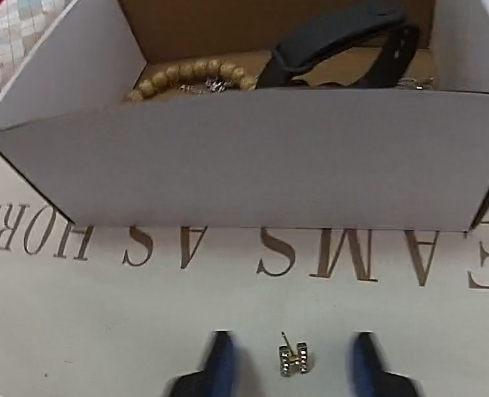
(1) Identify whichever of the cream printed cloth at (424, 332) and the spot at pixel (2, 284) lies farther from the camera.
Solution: spot at pixel (2, 284)
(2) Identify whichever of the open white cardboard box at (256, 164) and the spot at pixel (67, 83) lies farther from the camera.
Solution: spot at pixel (67, 83)
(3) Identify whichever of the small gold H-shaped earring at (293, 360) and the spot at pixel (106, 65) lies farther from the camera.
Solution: spot at pixel (106, 65)
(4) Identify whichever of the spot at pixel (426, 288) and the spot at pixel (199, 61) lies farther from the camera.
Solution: spot at pixel (199, 61)
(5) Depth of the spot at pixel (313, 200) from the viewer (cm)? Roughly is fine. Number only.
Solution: 13
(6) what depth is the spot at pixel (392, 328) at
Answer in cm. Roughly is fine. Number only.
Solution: 12
